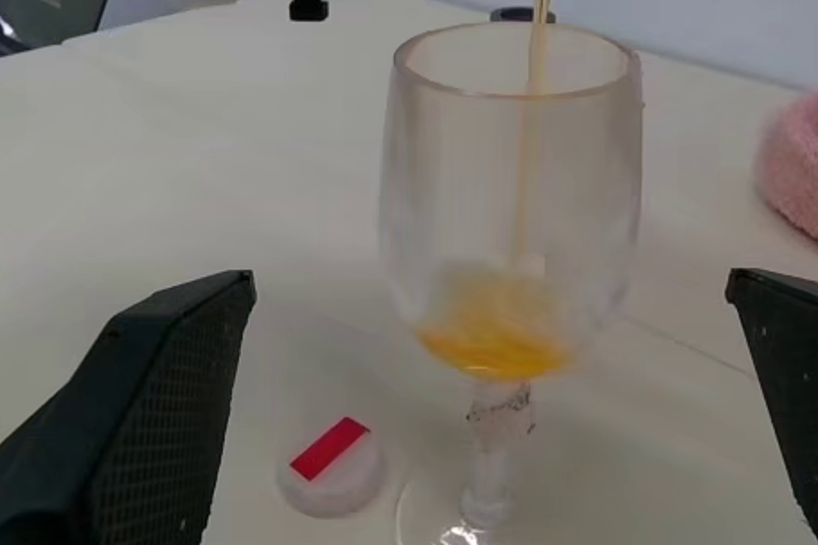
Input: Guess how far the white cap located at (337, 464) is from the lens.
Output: The camera is 25.4 cm from the white cap located at (337, 464).
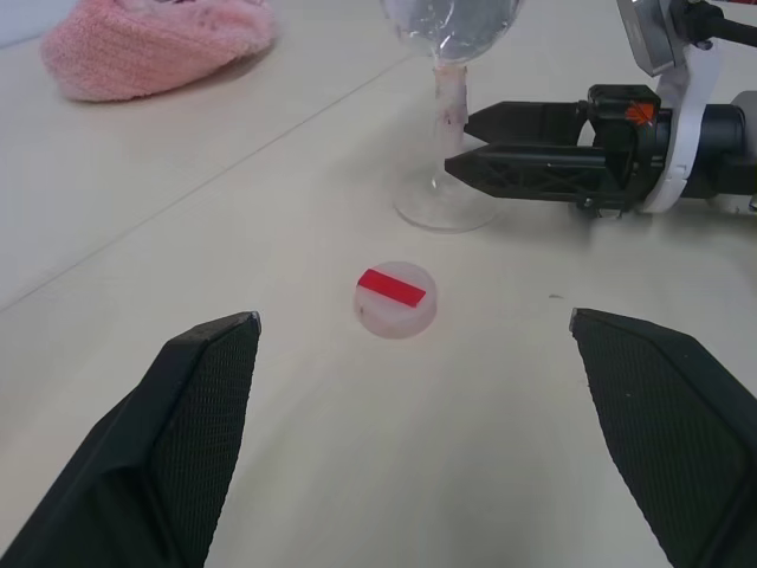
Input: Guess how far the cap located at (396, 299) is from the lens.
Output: The camera is 20.6 cm from the cap located at (396, 299).
